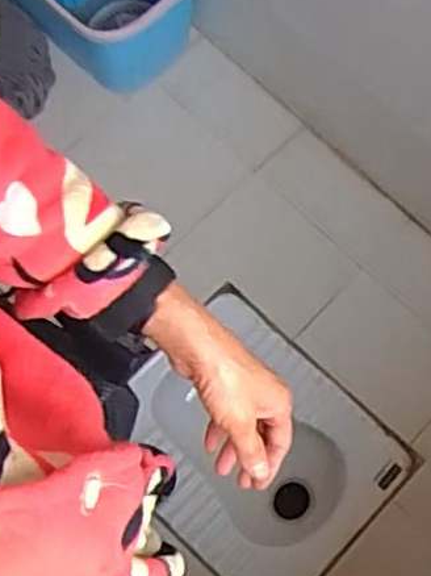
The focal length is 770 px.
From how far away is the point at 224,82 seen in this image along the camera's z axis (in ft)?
5.759

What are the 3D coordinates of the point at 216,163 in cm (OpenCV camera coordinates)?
(0.5, -27.7, 175.6)

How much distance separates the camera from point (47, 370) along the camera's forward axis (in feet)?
1.523

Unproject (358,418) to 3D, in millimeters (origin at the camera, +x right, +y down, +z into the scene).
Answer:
(288, 265, 1530)

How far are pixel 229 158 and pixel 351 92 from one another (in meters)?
0.338

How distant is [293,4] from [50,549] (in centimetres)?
129.3

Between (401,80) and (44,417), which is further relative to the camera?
(401,80)

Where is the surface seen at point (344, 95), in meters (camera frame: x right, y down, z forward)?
(0.261, -0.385, 1.549)

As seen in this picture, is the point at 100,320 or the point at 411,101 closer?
the point at 100,320

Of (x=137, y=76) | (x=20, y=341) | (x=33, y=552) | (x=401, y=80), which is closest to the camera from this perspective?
(x=33, y=552)

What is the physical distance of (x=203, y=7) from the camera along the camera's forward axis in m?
1.684

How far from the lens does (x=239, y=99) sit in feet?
5.719

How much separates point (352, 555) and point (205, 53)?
1.123 m

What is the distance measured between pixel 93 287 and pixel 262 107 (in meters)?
1.313

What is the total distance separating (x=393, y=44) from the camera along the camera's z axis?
1.331 m

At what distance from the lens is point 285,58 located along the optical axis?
1.584 m

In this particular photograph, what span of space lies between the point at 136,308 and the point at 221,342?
6.3 centimetres

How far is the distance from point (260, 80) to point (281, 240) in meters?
0.349

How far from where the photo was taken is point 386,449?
1.506 meters

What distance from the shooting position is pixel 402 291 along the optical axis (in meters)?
1.649

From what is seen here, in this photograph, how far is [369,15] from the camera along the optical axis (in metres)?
1.320

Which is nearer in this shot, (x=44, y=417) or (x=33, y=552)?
(x=33, y=552)

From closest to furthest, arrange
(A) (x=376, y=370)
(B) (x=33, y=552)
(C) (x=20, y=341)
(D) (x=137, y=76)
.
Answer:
(B) (x=33, y=552) → (C) (x=20, y=341) → (A) (x=376, y=370) → (D) (x=137, y=76)
